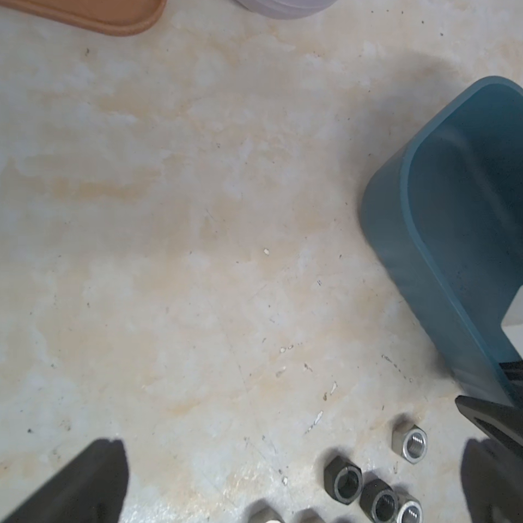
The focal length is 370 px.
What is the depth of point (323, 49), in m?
0.29
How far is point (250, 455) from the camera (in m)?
0.23
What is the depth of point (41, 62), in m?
0.21
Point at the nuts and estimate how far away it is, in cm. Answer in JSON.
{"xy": [377, 502], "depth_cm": 26.3}
